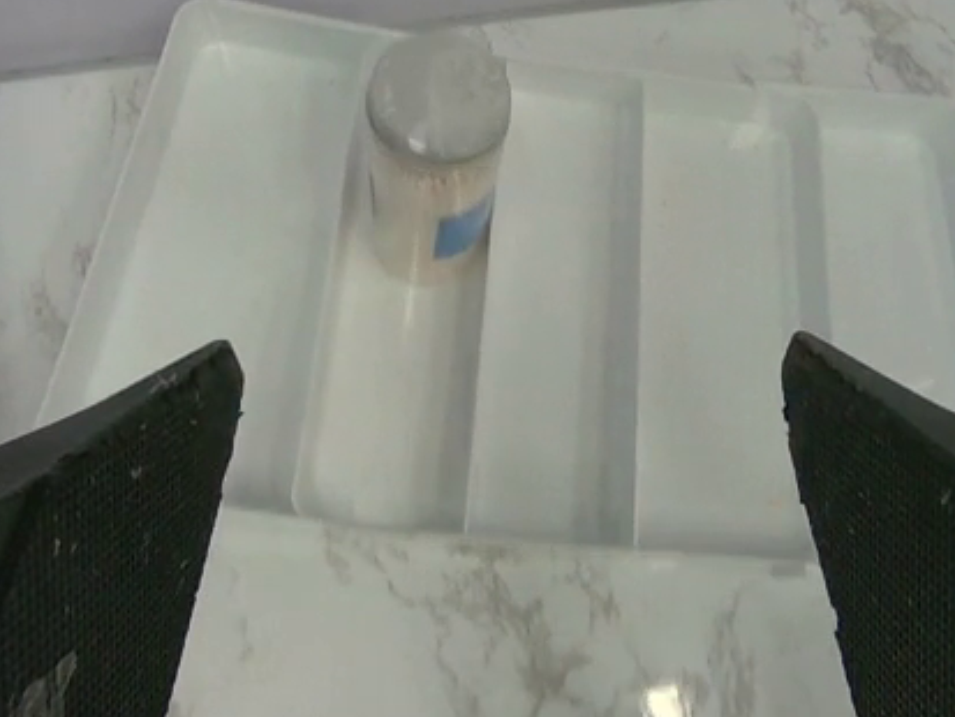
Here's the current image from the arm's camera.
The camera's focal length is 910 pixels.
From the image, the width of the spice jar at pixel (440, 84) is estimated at 5.4 centimeters.
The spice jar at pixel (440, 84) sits 36.3 centimeters from the camera.
